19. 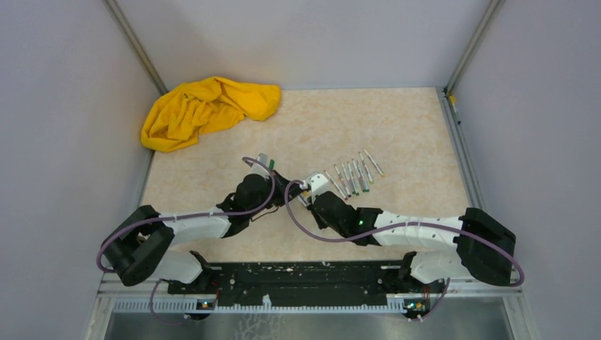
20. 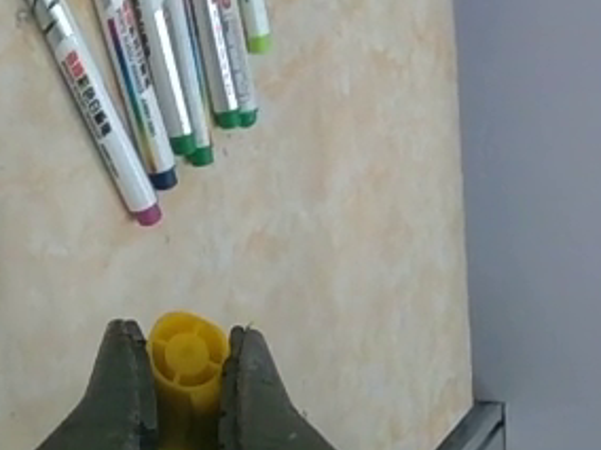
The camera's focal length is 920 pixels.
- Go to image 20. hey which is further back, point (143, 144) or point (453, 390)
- Point (453, 390).
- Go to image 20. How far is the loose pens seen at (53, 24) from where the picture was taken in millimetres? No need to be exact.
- 264 millimeters.
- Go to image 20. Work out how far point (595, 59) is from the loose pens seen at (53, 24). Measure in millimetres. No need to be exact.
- 514 millimeters.
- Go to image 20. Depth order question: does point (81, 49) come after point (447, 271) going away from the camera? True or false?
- False.
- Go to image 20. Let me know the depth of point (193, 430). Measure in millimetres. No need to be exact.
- 97 millimeters.
